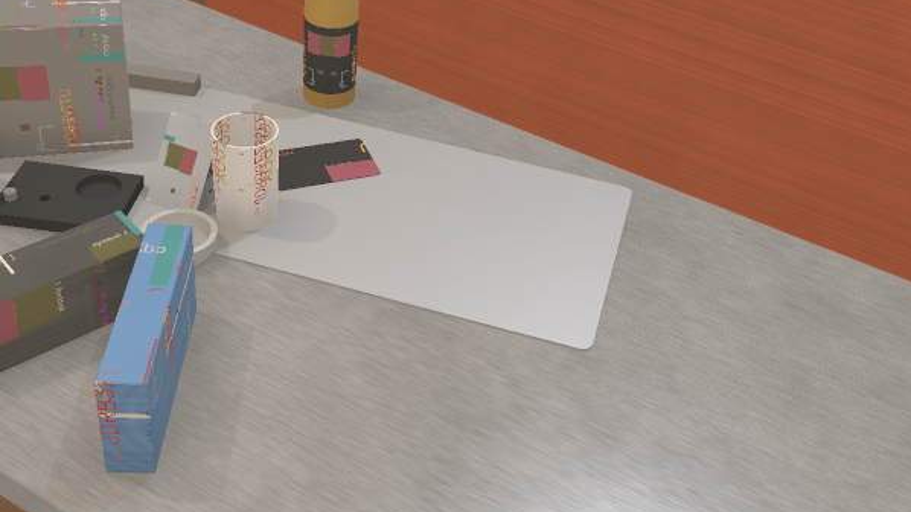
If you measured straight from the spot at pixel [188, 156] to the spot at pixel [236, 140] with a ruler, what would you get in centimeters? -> around 3.9 cm
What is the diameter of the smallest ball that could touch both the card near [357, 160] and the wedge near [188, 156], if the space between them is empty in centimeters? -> around 4.0 cm
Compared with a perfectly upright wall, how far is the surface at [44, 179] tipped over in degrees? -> around 90°
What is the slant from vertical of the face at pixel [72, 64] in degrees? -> around 0°
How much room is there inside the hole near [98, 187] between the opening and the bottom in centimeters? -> around 0.7 cm
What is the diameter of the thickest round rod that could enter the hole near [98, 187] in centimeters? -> around 3.3 cm
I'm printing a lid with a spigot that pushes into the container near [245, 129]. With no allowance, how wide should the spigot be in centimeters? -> around 4.5 cm
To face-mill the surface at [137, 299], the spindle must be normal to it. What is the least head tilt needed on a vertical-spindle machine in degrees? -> around 0°
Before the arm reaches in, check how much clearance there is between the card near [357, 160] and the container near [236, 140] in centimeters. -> around 1.5 cm
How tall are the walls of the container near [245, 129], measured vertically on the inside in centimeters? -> around 7.3 cm
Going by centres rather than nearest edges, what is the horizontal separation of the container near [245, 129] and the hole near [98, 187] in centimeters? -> around 11.1 cm
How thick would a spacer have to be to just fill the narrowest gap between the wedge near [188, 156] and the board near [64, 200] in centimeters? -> around 0.7 cm
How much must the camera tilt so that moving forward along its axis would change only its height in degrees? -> around 51°
